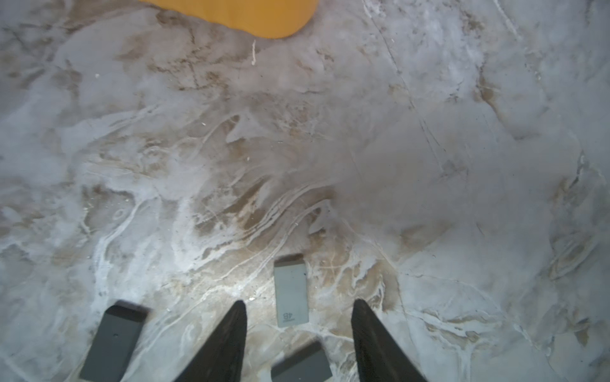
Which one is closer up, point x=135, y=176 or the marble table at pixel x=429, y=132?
Point x=135, y=176.
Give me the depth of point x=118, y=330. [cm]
14.6 centimeters.
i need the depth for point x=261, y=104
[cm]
16.7 centimeters.
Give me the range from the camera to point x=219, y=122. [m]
0.163 meters.
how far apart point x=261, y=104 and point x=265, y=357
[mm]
188 millimeters.
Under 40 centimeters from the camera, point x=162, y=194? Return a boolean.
True
